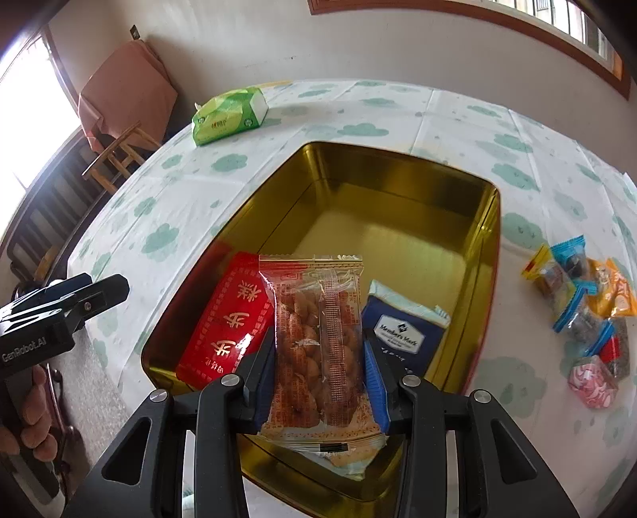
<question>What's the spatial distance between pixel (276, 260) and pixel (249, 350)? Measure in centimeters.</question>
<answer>5.5 cm</answer>
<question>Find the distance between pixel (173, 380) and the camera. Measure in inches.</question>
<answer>5.6 in</answer>
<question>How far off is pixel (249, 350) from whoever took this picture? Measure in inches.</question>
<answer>5.2 in</answer>
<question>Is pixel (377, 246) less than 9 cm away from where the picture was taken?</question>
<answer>nope</answer>
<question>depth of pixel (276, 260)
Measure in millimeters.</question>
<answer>122 mm</answer>
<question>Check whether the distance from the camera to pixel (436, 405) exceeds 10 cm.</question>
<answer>nope</answer>
